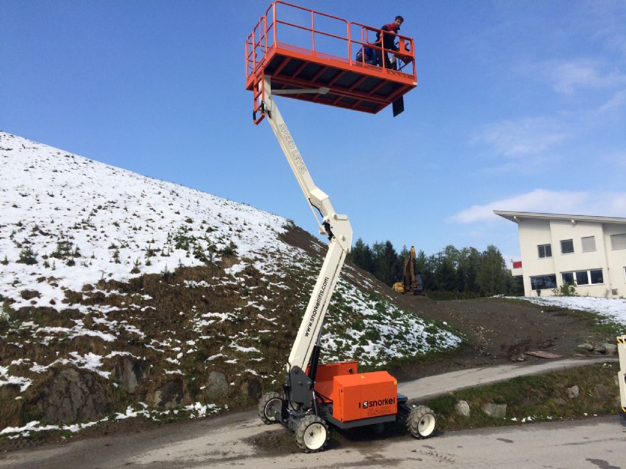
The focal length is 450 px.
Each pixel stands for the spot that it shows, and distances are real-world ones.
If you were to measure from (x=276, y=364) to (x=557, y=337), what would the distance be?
1699 centimetres

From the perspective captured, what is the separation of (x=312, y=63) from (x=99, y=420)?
9895 millimetres

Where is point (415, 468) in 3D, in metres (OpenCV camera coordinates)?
(1.83, 4.19, 8.00)

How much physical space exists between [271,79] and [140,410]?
8.92 meters

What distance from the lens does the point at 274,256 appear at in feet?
76.7

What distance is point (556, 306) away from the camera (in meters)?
31.0

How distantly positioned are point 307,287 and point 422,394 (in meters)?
8.96

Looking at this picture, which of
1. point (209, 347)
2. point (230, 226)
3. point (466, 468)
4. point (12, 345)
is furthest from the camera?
point (230, 226)

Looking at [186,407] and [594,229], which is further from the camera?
[594,229]

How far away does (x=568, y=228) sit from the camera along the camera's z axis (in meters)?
41.3

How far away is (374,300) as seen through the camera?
22547 millimetres

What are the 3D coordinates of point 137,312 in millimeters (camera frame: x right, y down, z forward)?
(-5881, 2638, 15008)

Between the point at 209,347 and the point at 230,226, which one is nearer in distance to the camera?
the point at 209,347

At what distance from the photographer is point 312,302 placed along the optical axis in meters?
9.50

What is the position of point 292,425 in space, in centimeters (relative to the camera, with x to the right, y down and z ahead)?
(-42, 387, 906)

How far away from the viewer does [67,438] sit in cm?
993

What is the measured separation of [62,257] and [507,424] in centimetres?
1601

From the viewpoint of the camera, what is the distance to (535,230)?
43969mm

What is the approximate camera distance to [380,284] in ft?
101

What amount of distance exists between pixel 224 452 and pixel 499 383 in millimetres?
8280

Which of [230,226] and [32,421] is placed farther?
[230,226]

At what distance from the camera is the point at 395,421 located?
10.4 meters

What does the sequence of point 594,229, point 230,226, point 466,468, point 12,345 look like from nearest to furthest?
point 466,468, point 12,345, point 230,226, point 594,229
